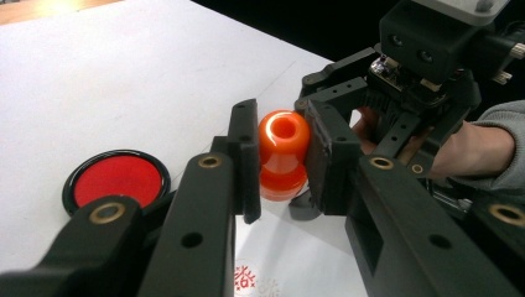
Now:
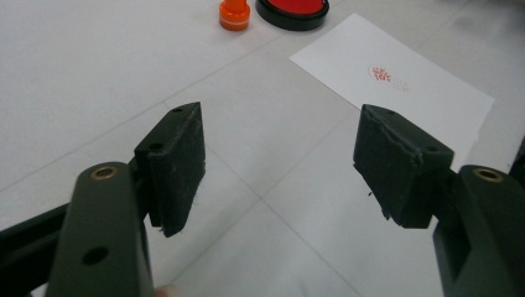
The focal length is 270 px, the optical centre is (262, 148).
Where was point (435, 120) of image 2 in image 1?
out of view
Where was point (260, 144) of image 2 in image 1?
out of view
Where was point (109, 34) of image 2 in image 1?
out of view
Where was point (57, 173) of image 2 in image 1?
out of view
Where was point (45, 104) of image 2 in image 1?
out of view
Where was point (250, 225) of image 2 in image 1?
out of view
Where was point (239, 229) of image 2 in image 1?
out of view
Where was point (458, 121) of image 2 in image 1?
out of view
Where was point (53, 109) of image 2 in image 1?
out of view
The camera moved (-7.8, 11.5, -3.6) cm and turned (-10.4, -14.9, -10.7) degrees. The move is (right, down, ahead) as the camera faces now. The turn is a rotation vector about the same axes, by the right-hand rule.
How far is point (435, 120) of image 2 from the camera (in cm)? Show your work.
Same point in image 1: out of view, so can't triangulate
Depth ≈ 20.6 cm
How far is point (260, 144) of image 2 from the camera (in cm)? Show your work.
Same point in image 1: out of view, so can't triangulate
Depth ≈ 17.0 cm
